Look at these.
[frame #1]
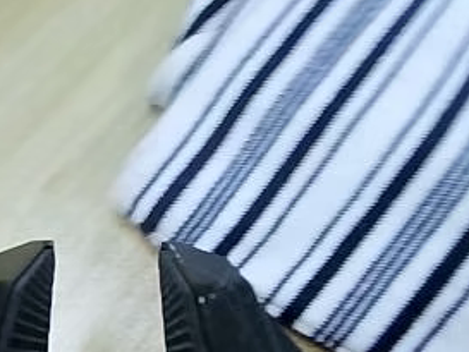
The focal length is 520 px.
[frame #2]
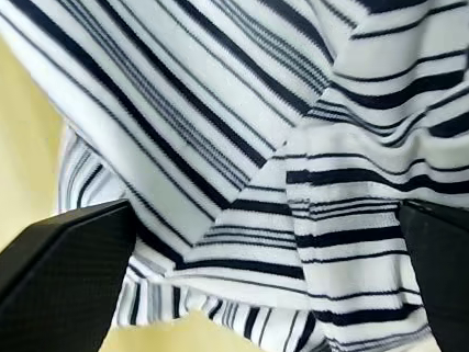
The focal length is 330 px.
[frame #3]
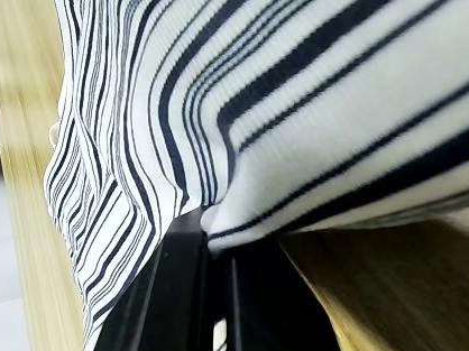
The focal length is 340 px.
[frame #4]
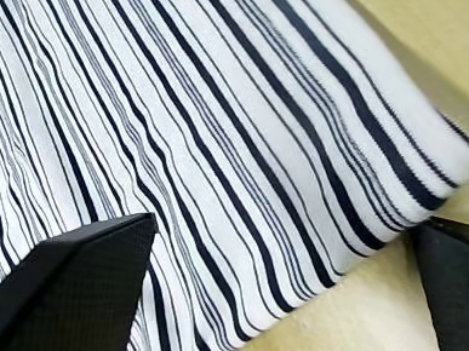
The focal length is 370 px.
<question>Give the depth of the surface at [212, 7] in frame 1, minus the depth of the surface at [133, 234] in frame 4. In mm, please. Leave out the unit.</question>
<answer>68</answer>
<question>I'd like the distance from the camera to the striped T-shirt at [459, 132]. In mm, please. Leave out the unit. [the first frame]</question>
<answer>142</answer>
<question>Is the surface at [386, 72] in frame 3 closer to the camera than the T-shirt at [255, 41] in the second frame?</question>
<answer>yes</answer>
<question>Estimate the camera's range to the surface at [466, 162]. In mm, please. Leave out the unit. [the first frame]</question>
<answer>138</answer>
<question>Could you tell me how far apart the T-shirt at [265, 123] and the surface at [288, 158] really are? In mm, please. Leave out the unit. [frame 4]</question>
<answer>14</answer>
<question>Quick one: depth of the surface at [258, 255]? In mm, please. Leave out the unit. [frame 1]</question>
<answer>123</answer>
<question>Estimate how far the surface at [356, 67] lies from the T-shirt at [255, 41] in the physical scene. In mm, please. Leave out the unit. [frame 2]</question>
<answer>29</answer>
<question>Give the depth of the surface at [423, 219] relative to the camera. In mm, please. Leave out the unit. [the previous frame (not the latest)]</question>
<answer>70</answer>
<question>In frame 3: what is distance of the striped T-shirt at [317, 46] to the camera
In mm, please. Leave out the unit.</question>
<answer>74</answer>
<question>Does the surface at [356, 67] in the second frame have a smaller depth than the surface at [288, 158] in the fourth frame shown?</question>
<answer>yes</answer>
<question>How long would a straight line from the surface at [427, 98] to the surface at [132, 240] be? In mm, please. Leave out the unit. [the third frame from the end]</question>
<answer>86</answer>
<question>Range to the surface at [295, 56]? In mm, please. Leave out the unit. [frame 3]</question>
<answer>76</answer>
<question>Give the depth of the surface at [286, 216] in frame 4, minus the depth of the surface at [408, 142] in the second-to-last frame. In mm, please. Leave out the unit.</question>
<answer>39</answer>
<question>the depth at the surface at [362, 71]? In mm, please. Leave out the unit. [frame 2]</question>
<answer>81</answer>
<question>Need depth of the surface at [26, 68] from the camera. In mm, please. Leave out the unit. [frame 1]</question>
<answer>147</answer>
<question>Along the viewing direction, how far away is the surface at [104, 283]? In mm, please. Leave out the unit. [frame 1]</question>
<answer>116</answer>
